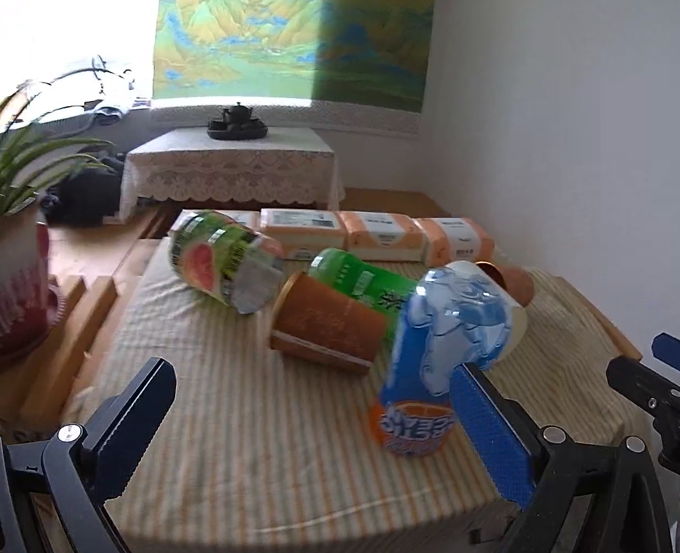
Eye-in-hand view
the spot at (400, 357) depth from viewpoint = 7.6 in
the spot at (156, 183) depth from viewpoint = 38.6 in
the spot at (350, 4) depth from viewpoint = 51.4 in
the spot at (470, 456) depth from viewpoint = 8.6 in
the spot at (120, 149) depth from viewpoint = 56.1 in
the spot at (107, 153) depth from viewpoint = 52.3 in
